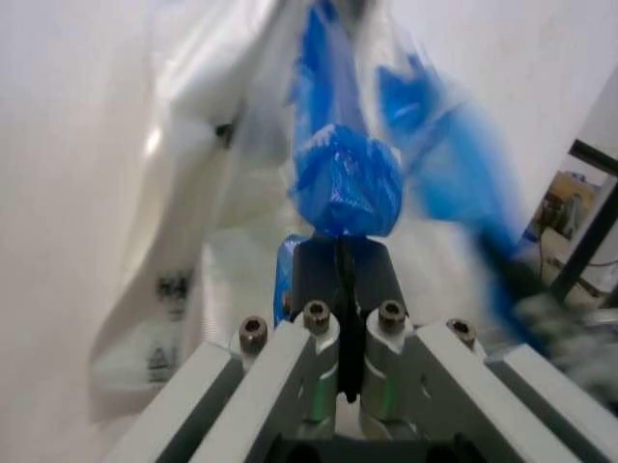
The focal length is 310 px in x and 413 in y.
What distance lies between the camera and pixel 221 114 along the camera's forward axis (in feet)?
0.743

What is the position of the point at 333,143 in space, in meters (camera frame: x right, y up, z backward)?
(0.009, 0.022, -0.103)

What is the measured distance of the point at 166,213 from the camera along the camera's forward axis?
0.784 feet

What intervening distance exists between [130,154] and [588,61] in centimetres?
62.7

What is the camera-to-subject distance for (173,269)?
0.319 m

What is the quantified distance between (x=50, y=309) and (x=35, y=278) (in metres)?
0.030

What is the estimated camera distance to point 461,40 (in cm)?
36.4

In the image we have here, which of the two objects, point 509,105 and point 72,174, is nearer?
point 72,174

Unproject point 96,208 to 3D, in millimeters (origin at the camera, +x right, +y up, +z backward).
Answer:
(-194, 18, -286)

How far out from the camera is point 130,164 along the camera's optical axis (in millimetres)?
283

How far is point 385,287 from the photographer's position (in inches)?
3.85

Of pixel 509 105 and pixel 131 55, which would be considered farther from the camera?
pixel 509 105

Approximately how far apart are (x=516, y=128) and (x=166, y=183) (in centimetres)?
48.6

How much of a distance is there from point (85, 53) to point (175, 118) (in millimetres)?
105

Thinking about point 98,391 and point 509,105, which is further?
point 509,105

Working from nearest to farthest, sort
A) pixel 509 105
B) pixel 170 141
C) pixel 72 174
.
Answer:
pixel 170 141 < pixel 72 174 < pixel 509 105

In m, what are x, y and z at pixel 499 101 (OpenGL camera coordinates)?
(0.265, 0.137, -0.428)

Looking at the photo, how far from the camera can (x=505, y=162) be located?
486mm

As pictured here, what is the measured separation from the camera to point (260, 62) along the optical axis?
0.797ft

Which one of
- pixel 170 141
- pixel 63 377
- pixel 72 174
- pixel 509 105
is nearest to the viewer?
pixel 170 141

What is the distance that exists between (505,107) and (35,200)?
550 millimetres

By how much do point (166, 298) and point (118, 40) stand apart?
183 millimetres

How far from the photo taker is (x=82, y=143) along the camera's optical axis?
0.262 m
